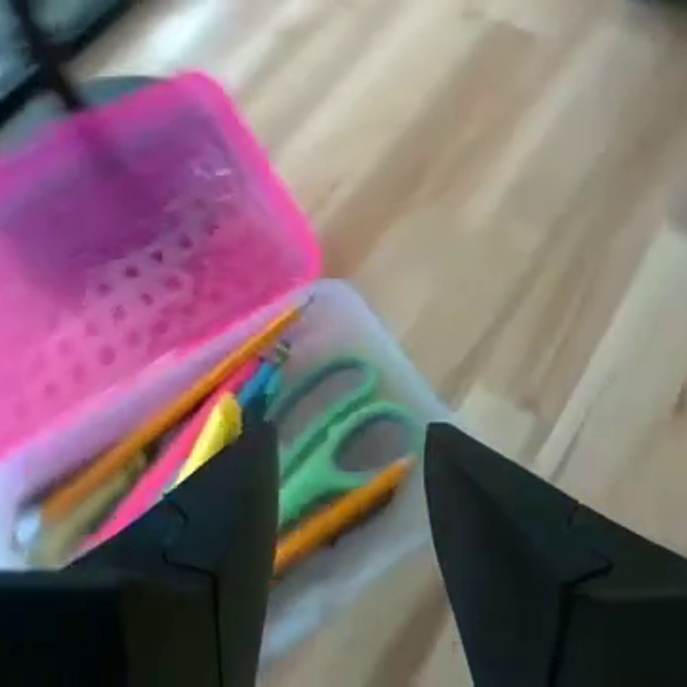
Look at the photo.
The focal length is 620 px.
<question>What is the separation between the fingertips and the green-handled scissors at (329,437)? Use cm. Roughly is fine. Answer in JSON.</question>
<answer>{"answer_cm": 19}</answer>
